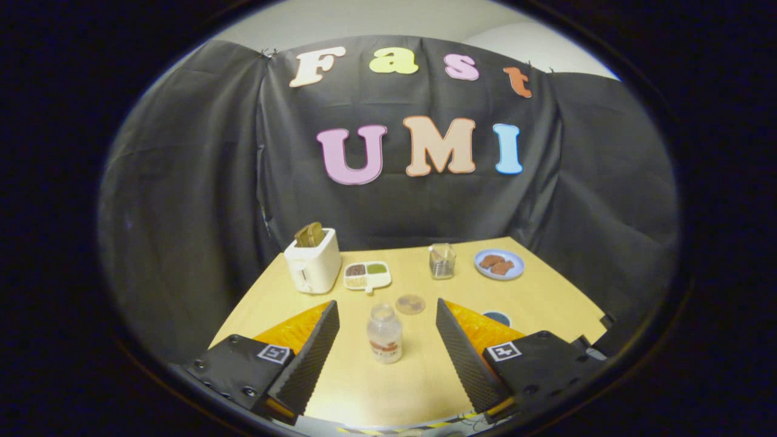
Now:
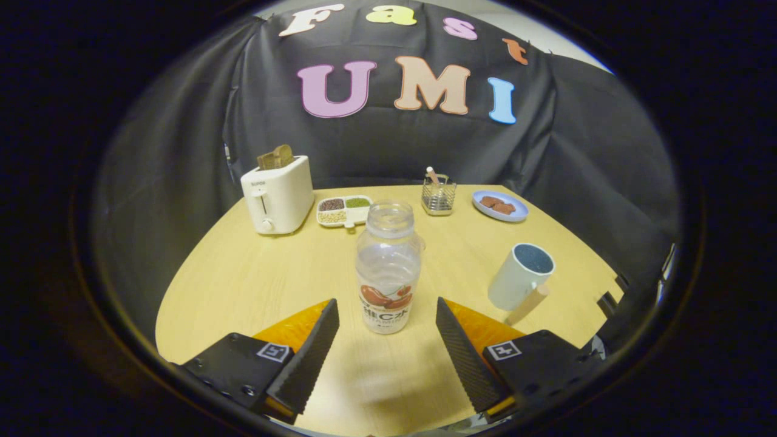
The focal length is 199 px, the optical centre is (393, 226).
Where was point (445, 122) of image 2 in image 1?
[454, 182]
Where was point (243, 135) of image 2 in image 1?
[276, 196]
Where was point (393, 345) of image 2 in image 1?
[390, 373]
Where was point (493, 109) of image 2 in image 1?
[499, 160]
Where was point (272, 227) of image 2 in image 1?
[311, 289]
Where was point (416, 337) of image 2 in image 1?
[406, 370]
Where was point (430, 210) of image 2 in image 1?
[435, 274]
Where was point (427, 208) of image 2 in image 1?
[432, 273]
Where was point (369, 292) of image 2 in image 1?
[372, 342]
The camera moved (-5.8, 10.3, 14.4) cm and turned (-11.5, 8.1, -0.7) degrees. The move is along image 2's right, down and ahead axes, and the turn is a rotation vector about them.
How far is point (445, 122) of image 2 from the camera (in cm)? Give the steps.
Same point in image 1: (454, 182)
Lens distortion: too large to triangulate
Depth by eye ≈ 75.9 cm
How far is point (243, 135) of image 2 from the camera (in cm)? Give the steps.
Same point in image 1: (276, 196)
Lens distortion: too large to triangulate
Depth by eye ≈ 56.2 cm
